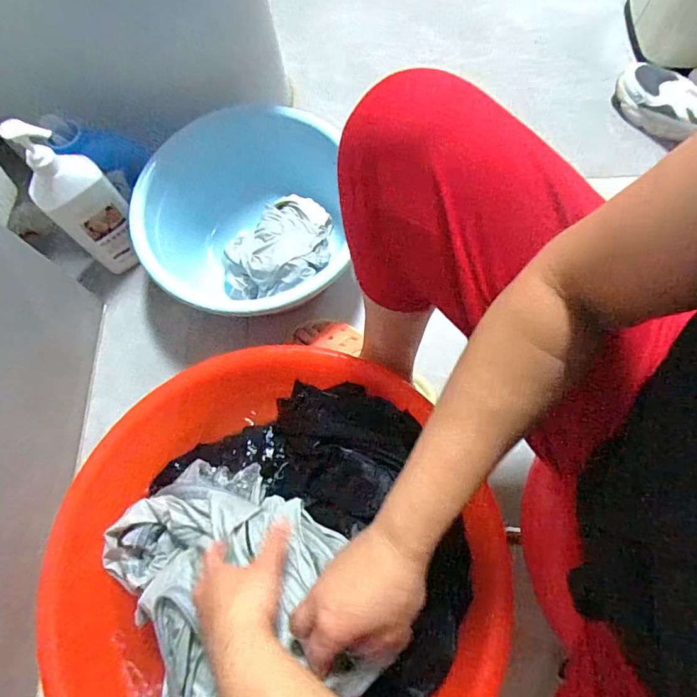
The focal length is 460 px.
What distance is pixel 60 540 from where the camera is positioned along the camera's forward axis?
0.543m

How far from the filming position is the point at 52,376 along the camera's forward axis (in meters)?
0.694

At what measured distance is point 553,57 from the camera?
0.916 meters

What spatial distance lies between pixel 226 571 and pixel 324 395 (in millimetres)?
247

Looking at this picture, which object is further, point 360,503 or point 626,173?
point 626,173

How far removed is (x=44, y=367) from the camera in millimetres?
685

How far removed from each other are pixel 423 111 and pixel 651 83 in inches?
31.27

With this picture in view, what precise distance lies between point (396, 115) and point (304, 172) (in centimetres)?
49.6

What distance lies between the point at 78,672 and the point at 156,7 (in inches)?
32.15

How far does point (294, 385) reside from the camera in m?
0.636

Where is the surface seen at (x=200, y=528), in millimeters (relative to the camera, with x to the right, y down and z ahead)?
(-170, 207, 538)

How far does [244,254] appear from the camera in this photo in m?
0.713

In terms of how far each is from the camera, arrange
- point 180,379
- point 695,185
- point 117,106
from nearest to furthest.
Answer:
point 695,185 → point 180,379 → point 117,106

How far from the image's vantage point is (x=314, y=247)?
0.718 m

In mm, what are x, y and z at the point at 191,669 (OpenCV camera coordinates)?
(-164, 336, 494)

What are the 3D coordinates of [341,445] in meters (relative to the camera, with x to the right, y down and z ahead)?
(-0.007, 0.114, 0.544)

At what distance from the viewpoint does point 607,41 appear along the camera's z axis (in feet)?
2.994

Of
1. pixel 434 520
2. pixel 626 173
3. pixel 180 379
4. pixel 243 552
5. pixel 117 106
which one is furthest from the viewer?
pixel 626 173

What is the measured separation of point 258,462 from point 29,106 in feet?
1.892

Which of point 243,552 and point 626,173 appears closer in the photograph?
point 243,552

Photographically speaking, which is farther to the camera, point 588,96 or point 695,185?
point 588,96

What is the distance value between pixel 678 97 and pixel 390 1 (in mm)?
764

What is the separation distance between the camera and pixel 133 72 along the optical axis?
698 millimetres
